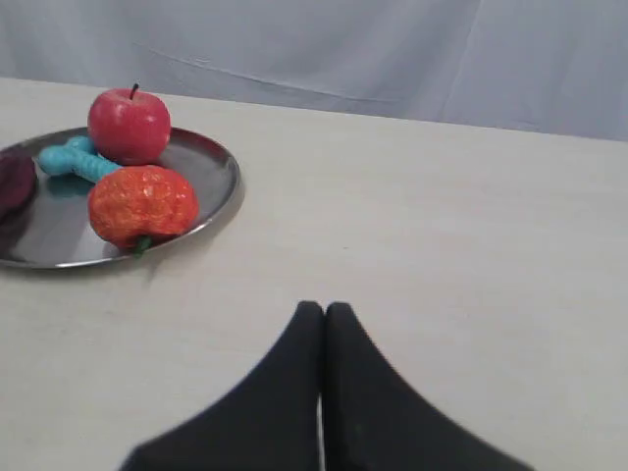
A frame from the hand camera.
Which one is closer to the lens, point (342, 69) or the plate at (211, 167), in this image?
The plate at (211, 167)
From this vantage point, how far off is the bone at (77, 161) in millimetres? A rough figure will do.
479 millimeters
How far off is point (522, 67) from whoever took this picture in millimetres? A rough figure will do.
983 millimeters
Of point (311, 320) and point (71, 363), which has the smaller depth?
Point (311, 320)
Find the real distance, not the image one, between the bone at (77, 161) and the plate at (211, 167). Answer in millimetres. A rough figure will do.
130 millimeters
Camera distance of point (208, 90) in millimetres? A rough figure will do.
1089 millimeters
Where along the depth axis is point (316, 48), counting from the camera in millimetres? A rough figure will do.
1014 millimeters
